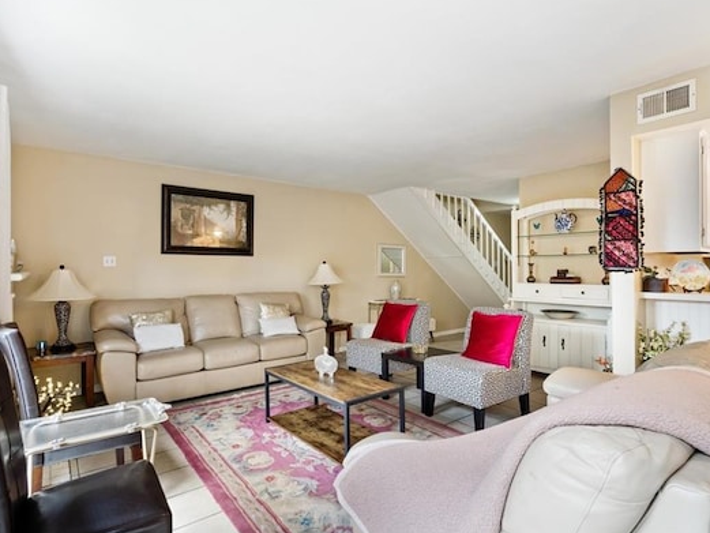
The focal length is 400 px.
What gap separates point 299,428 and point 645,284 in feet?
8.81

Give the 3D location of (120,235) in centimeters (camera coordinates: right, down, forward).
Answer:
(-253, -34, 437)

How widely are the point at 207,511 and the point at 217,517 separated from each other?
83mm

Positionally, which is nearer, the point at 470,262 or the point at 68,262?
the point at 68,262

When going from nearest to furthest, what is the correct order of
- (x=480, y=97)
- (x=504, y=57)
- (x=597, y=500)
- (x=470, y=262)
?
(x=597, y=500) < (x=504, y=57) < (x=480, y=97) < (x=470, y=262)

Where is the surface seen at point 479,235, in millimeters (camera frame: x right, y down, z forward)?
(2004, -505, 6406)

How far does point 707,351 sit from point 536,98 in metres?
2.14

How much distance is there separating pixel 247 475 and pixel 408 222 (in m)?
4.83

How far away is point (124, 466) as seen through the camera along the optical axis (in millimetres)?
1594

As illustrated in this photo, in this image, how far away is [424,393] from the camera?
3423 millimetres

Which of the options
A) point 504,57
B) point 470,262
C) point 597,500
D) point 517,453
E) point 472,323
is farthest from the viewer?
point 470,262

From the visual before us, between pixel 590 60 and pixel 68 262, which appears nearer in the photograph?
pixel 590 60

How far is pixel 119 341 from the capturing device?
3.53 meters

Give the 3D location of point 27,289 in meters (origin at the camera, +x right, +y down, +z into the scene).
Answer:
(-3.13, 0.22, 3.87)

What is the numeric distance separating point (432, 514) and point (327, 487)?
57.1 inches

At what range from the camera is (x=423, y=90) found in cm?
269

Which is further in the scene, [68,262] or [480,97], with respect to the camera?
[68,262]

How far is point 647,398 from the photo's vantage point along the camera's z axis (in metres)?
0.80

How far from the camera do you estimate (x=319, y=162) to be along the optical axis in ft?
14.7

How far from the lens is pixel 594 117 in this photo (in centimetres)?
318

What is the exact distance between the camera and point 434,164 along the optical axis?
4.57 meters

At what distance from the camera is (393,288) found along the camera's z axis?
21.5 feet

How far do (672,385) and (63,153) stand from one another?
5055 millimetres
